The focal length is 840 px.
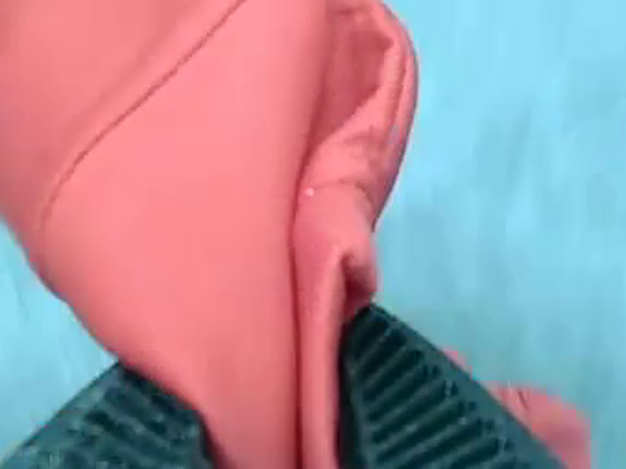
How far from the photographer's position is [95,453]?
0.317 ft

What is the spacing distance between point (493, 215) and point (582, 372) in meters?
0.065

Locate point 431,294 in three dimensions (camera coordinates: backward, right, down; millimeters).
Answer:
(-302, 43, 22)

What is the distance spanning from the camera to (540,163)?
32.0cm

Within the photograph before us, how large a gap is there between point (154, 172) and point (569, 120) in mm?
254

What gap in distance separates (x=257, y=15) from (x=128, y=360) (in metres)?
0.047

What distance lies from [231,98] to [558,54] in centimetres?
26.3

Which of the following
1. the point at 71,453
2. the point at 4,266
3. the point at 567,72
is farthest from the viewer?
the point at 567,72

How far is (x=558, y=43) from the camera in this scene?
34.0cm

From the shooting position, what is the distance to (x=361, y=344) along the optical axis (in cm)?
11.8

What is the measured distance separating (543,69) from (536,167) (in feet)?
0.147

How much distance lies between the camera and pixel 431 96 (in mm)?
332

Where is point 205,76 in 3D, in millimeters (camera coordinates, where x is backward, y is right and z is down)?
(-107, -14, -20)

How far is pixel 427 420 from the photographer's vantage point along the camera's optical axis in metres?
0.102

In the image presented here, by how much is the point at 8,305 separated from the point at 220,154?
18.8 cm

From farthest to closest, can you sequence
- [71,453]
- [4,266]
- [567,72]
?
[567,72], [4,266], [71,453]

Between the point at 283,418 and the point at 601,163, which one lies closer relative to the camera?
the point at 283,418

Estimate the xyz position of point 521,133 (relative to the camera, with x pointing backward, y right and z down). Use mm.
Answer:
(-325, 82, -39)

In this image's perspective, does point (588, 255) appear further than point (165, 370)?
Yes

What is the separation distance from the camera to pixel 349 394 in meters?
0.109

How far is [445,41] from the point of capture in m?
0.341

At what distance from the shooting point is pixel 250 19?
10.8cm

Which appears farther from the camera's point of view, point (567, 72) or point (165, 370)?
point (567, 72)
